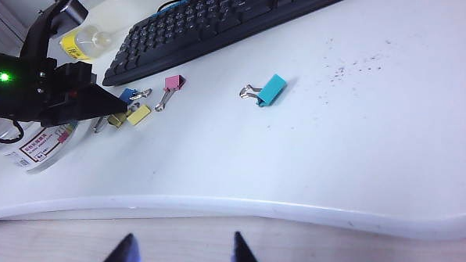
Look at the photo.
If the photo were rotated 180 degrees, which side of the blue clip located at x=267, y=94 would the yellow clip located at x=143, y=111 be on, right or left?
Answer: right
If things can only be pushed rightward in the camera's view, which of the yellow clip located at x=143, y=111 or the blue clip located at x=267, y=94 should be pushed to widen the gap between them?
Answer: the blue clip
